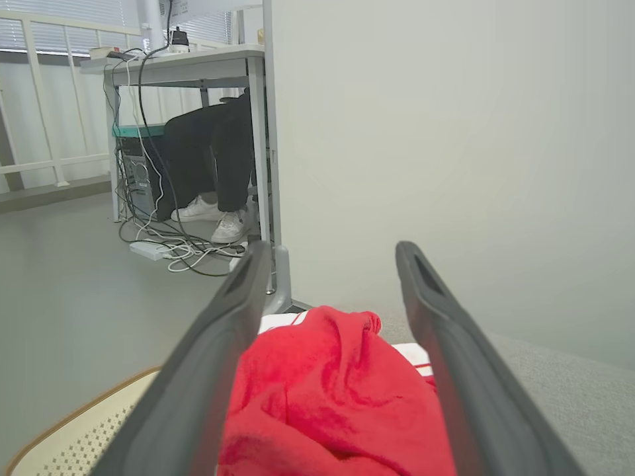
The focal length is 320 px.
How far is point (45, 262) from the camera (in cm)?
137.1
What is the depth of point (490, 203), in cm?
60.1
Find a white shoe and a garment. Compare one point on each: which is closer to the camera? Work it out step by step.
White shoe: at (234, 225), depth ~ 149.1 cm
Garment: at (334, 414), depth ~ 18.8 cm
Compare the depths: 18.8 < 149.1
Closer: garment
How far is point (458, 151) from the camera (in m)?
0.603
